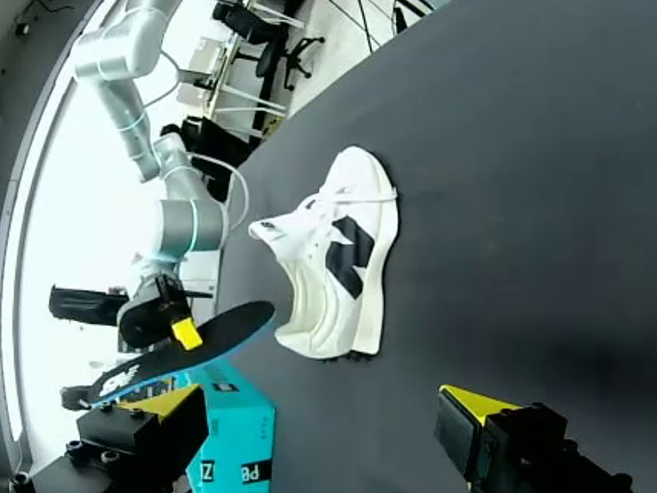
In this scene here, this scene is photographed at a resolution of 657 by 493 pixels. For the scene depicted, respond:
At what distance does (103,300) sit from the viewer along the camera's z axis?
1.965 meters

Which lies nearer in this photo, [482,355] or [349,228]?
[482,355]

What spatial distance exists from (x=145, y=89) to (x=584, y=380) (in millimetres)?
4130

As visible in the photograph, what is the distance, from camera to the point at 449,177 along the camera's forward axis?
0.349 meters

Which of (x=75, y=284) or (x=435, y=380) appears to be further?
(x=75, y=284)

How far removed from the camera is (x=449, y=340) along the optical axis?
12.18 inches

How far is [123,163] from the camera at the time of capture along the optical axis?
9.394 feet

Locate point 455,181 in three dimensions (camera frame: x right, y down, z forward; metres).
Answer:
(0.142, -0.074, 0.341)

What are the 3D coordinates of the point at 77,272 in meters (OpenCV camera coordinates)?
(-2.537, 0.215, 2.557)

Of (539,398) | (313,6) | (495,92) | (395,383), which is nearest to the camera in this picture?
(539,398)

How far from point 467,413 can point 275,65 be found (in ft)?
11.059

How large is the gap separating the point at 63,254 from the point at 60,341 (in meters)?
0.905

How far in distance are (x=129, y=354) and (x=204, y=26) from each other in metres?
4.048

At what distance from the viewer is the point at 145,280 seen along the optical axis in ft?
1.556

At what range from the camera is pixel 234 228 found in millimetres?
1064

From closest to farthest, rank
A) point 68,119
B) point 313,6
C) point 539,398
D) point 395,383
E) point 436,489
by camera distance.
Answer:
point 539,398, point 436,489, point 395,383, point 68,119, point 313,6

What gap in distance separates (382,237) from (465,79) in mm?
232

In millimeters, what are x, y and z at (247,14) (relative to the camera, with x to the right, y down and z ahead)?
(-769, -2302, 2526)

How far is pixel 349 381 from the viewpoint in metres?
0.429

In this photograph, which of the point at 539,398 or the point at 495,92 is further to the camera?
the point at 495,92

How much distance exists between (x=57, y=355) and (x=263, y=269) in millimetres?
3220

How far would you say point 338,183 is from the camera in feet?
1.379

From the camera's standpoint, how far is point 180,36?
321.0 centimetres
